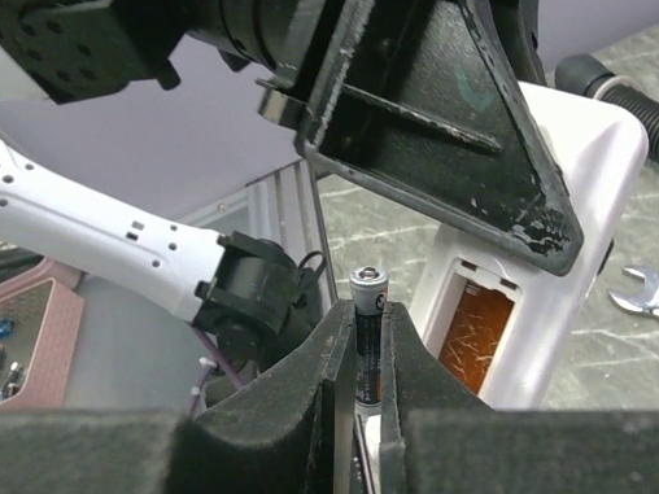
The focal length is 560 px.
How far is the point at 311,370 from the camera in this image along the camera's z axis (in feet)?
0.314

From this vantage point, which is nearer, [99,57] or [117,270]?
[99,57]

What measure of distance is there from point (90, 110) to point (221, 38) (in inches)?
19.77

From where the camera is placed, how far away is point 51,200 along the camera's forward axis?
43.4 centimetres

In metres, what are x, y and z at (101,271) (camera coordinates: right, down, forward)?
(-0.173, 0.019, 0.453)

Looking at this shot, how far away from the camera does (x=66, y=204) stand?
438 mm

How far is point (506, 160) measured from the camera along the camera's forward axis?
0.483 ft

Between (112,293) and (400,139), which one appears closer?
(400,139)

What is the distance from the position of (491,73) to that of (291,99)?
0.191 ft

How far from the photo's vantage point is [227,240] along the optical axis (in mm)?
470

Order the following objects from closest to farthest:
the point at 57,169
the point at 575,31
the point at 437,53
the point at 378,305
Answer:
the point at 378,305 → the point at 437,53 → the point at 575,31 → the point at 57,169

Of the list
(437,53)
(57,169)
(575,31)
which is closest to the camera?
(437,53)

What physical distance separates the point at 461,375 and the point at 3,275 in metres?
0.817

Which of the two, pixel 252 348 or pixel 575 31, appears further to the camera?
pixel 575 31

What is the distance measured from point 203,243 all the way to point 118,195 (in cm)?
35.0

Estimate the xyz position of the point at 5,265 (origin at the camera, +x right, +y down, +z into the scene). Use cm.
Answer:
(-43.9, 2.5, 81.8)

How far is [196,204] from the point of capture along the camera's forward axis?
791mm

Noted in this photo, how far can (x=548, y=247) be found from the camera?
14.0cm

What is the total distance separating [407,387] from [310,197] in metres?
0.625

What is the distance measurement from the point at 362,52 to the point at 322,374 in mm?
103

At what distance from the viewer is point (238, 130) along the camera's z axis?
2.359ft

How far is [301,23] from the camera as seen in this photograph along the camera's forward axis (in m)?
0.171

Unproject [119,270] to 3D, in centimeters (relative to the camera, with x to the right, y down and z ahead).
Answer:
(-15.7, 1.8, 44.6)
